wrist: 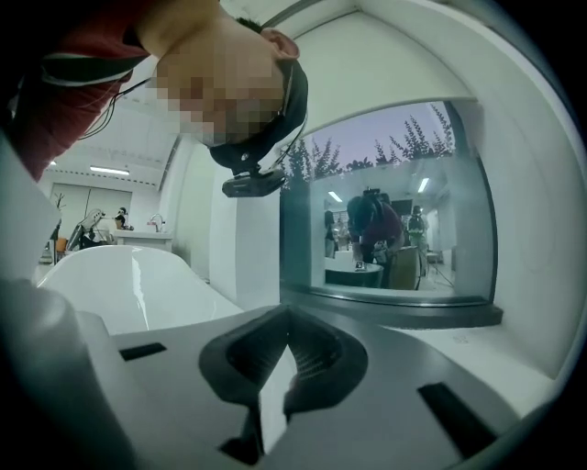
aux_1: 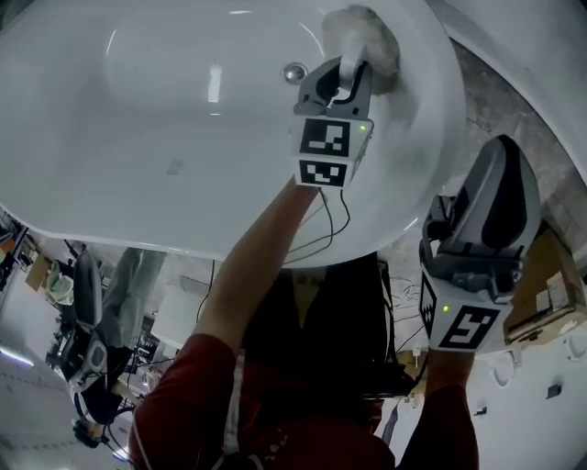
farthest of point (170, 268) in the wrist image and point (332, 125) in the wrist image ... point (170, 268) in the wrist image
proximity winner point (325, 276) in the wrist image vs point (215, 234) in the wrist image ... point (215, 234) in the wrist image
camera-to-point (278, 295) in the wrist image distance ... 524 mm
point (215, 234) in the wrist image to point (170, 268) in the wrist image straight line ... 455 mm
